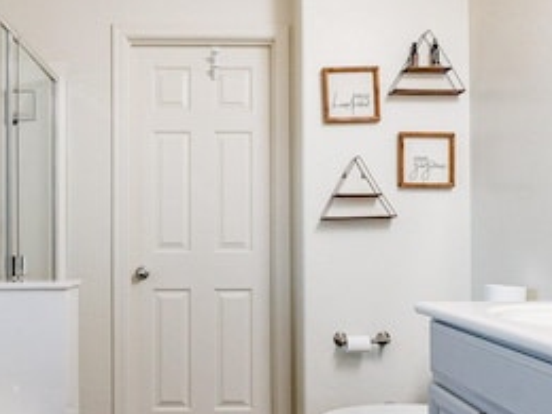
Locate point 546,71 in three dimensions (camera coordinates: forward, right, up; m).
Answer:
(2.05, 0.87, 0.44)

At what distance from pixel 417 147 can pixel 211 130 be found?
36.9 inches

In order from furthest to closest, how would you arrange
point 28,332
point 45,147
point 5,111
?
point 45,147
point 5,111
point 28,332

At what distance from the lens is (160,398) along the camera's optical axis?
106 inches

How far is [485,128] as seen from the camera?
2.48 metres

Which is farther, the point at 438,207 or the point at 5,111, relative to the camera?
the point at 438,207

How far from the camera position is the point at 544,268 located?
6.65 ft

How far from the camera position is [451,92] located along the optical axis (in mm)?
2580

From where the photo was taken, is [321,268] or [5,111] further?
[321,268]

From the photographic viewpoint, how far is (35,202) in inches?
89.6

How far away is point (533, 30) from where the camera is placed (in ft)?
6.96

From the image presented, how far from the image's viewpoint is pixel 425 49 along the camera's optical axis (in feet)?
8.44

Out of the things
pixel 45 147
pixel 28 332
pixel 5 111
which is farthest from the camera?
pixel 45 147

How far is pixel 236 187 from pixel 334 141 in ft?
1.74

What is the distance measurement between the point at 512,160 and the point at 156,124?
1.54 m

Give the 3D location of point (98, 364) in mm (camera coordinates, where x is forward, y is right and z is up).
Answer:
(2596, -829, -728)

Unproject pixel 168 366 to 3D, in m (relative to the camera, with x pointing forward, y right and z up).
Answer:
(2.71, -0.52, -0.76)

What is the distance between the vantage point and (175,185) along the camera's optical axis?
2.75m

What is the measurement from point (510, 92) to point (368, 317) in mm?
1040

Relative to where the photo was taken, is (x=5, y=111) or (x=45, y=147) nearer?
(x=5, y=111)

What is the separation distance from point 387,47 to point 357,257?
909 mm

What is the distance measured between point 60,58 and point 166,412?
1.74m

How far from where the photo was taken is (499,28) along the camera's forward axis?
2352mm
